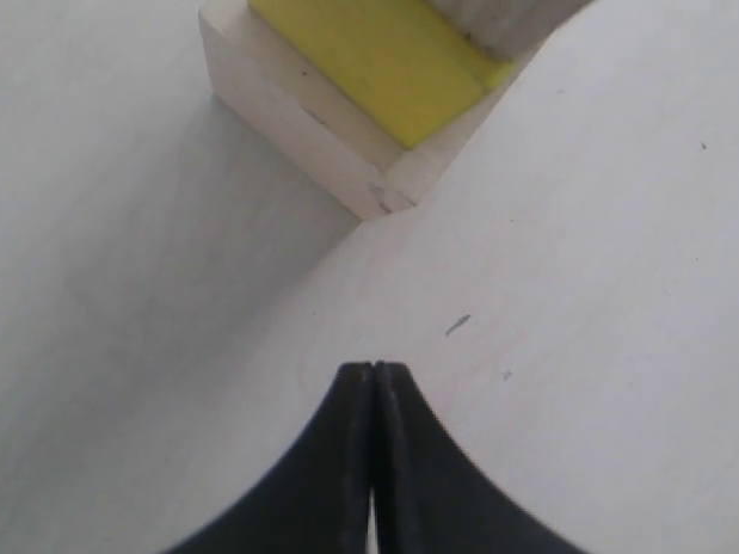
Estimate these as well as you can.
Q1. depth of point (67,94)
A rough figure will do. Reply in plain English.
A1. The depth of point (67,94) is 22 cm.

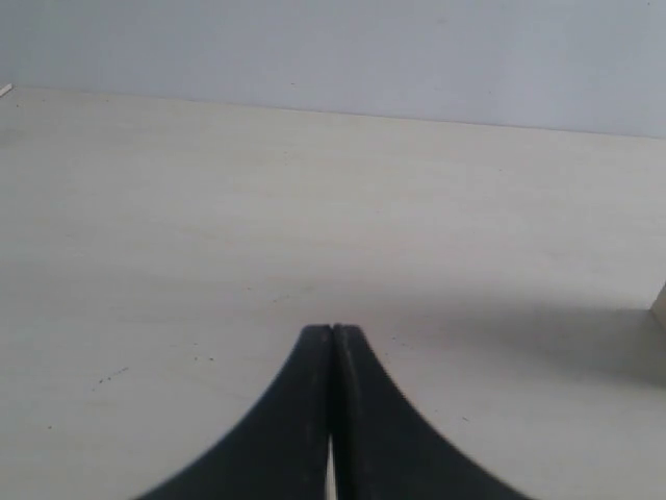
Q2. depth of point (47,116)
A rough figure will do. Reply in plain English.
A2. The depth of point (47,116) is 59 cm.

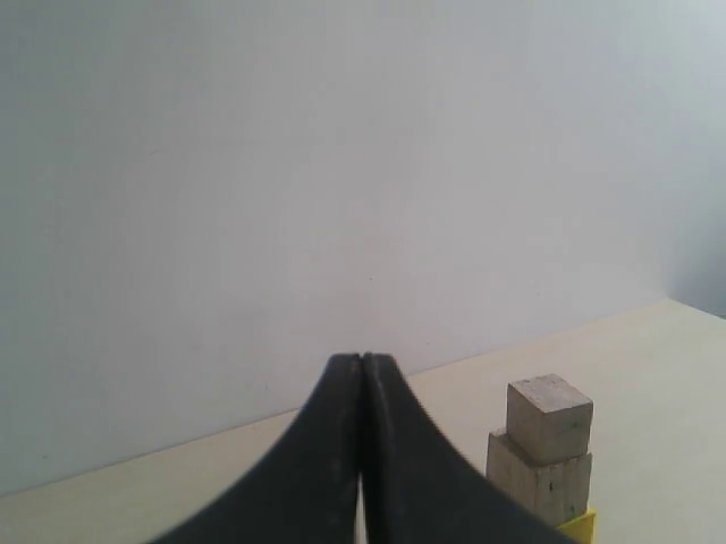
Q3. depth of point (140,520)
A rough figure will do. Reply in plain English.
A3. The depth of point (140,520) is 57 cm.

